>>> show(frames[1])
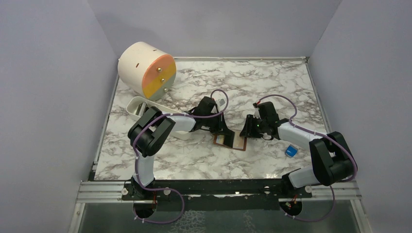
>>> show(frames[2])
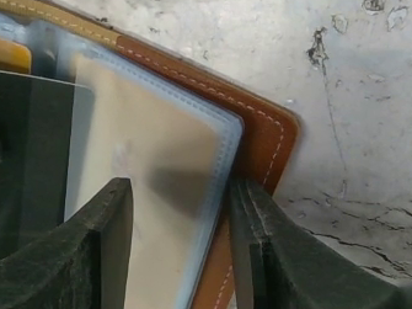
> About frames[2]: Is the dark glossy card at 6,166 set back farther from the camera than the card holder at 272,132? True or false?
true
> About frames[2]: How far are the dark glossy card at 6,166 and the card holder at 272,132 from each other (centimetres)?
about 8.7cm
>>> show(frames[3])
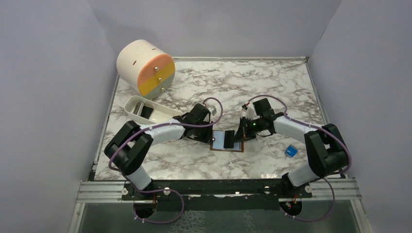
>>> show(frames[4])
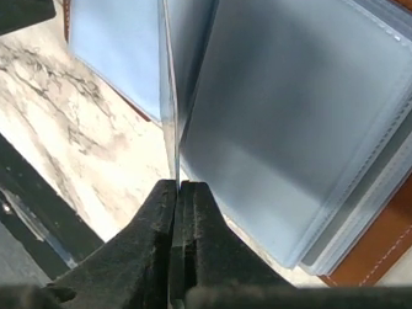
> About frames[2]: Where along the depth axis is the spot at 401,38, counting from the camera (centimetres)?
about 11.7cm
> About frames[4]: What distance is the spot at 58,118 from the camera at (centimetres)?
about 28.8cm
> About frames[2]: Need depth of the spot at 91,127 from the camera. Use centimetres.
about 16.3cm
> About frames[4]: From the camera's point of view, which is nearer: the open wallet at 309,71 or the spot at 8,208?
the open wallet at 309,71
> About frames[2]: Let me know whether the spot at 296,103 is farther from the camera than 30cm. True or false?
false
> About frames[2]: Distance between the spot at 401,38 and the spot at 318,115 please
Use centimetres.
about 2.8cm
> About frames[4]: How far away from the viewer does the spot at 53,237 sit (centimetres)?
about 39.2cm
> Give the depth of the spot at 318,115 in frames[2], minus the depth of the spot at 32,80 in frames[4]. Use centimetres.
-15.5cm
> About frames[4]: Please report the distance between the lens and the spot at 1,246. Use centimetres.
about 51.4cm
